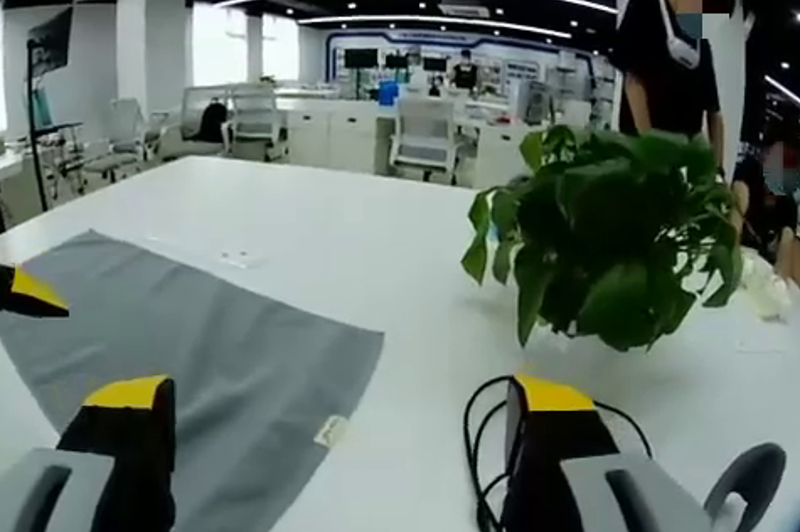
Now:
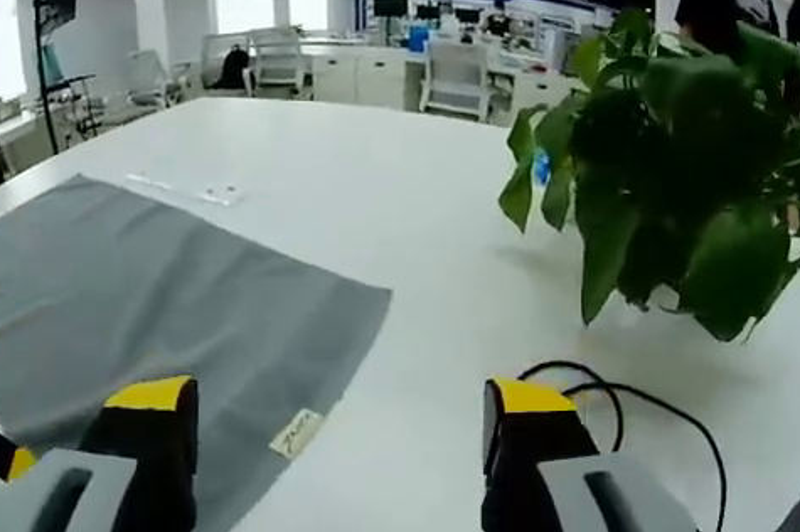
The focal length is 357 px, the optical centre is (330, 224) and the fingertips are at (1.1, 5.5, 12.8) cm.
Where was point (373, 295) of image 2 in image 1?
[370, 337]
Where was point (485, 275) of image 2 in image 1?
[454, 319]
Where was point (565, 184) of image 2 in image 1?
[507, 250]
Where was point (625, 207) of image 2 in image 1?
[544, 268]
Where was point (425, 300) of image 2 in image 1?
[408, 339]
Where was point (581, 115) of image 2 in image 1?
[522, 202]
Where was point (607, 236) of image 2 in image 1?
[532, 287]
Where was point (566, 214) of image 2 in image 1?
[508, 272]
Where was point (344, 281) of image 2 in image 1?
[346, 327]
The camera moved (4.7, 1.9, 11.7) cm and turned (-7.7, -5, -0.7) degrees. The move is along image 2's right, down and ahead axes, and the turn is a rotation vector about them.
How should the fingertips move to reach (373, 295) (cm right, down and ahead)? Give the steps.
Match in image 1: (370, 337)
Lens distortion: small
Without the rotation = (370, 337) rotated by (7.7, 5, 0.7) degrees = (399, 288)
Parallax in x = 399 - 373 = 26 px
Pixels from centre = 399 - 330 = 69 px
Depth = (focal length × move right - pixels from centre × move ahead) / parallax = (357 × 4.7 - 69 × 11.7) / 26 = (1677.9 - 807.3) / 26 = 870.6 / 26 = 33.5 cm
Right of the camera = (x - centre x) × depth / focal length = (373 - 330) × 33.5 / 357 = 4.0 cm
Down from the camera = (y - centre y) × depth / focal length = (295 - 224) × 33.5 / 357 = 6.7 cm
Offset = (right, down, depth) - fingertips = (4.0, 6.7, 33.5) - (1.1, 5.5, 12.8) = (2.9, 1.2, 20.7) cm
Is that point where the fingertips would close? no
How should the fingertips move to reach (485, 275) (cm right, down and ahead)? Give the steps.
Match in image 1: (454, 319)
Lens distortion: small
Without the rotation = (454, 319) rotated by (7.7, 5, 0.7) degrees = (485, 273)
Parallax in y = 273 - 275 = -2 px, too small to triangulate
Depth ≈ 34.3 cm
Right of the camera ≈ 16.1 cm
Down from the camera ≈ 5.3 cm
Offset = (right, down, depth) - fingertips = (16.1, 5.3, 34.3) - (1.1, 5.5, 12.8) = (15.0, -0.2, 21.5) cm
Is that point where the fingertips would close? no
